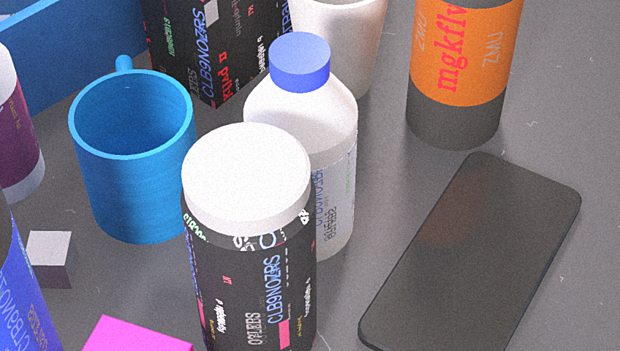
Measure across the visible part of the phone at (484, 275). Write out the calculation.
True size ≈ 7.4 cm
Edge pixels: (413, 237), (531, 300)
Size in pixels = √((531 - 413)² + (300 - 237)²) = 134 px
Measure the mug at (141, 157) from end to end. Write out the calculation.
True size ≈ 10.8 cm
Edge pixels: (115, 61), (165, 240)
Size in pixels = √((165 - 115)² + (240 - 61)²) = 186 px
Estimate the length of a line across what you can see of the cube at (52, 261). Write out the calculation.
True size ≈ 3.2 cm
Edge pixels: (52, 231), (52, 288)
Size in pixels = 288 - 231 = 57 px
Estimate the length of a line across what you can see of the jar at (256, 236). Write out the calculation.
True size ≈ 5.9 cm
Edge pixels: (186, 236), (316, 236)
Size in pixels = 316 - 186 = 130 px
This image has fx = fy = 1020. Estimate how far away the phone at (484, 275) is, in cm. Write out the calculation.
Depth = focal length · true size / size in pixels = 1020 · 7.4 / 134 = 56.3 cm
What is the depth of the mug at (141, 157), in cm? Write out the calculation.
Depth = focal length · true size / size in pixels = 1020 · 10.8 / 186 = 59.2 cm
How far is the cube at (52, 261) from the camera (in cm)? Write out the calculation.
Depth = focal length · true size / size in pixels = 1020 · 3.2 / 57 = 57.3 cm
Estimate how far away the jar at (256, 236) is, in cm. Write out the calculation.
Depth = focal length · true size / size in pixels = 1020 · 5.9 / 130 = 46.3 cm
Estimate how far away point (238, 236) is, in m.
0.434
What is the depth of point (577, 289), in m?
0.566
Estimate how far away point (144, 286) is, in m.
0.569
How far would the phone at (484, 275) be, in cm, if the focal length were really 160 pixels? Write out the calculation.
Depth = focal length · true size / size in pixels = 160 · 7.4 / 134 = 8.8 cm
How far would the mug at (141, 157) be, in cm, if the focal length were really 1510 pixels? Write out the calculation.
Depth = focal length · true size / size in pixels = 1510 · 10.8 / 186 = 87.7 cm
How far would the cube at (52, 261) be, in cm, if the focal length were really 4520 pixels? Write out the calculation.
Depth = focal length · true size / size in pixels = 4520 · 3.2 / 57 = 253.8 cm
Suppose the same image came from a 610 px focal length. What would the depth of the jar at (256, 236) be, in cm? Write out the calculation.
Depth = focal length · true size / size in pixels = 610 · 5.9 / 130 = 27.7 cm
